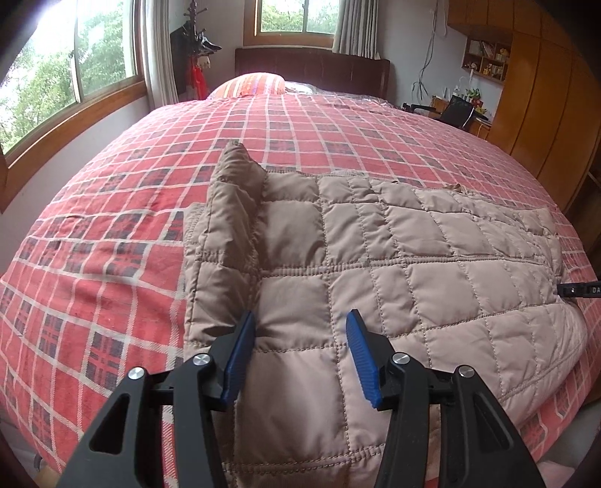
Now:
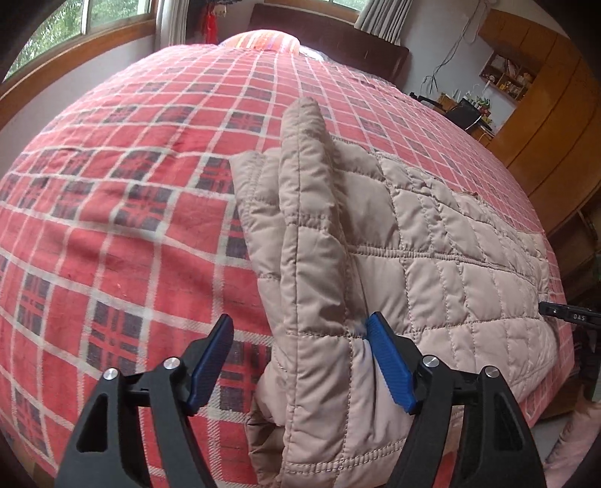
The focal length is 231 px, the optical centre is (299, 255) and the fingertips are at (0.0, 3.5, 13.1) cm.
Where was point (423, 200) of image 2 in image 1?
[363, 208]
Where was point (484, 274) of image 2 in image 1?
[448, 271]
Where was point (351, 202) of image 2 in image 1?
[269, 230]
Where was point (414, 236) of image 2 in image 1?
[342, 248]
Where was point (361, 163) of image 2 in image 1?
[289, 190]
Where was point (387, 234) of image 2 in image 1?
[307, 253]
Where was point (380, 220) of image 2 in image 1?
[299, 241]
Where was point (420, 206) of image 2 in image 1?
[356, 216]
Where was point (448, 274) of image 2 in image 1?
[386, 281]
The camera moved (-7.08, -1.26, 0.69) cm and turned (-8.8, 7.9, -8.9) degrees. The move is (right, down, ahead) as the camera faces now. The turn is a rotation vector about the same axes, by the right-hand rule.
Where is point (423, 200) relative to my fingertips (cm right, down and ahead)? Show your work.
Match in image 1: (363, 208)
Lens distortion: too large to triangulate
Depth: about 17.1 cm
Right of the camera: about 10.5 cm
Down from the camera: about -4.7 cm
Offset = (right, down, depth) - fingertips = (10.5, -4.7, 17.1) - (0.0, 3.5, 13.1) = (10.5, -8.2, 4.0) cm
Between the fingers? no
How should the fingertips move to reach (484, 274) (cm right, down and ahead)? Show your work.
Match in image 1: (448, 271)
Lens distortion: too large to triangulate
Depth: about 14.8 cm
Right of the camera: about 15.5 cm
Down from the camera: about 1.6 cm
Offset = (right, down, depth) - fingertips = (15.5, 1.6, 14.8) - (0.0, 3.5, 13.1) = (15.5, -1.9, 1.7) cm
Between the fingers? no
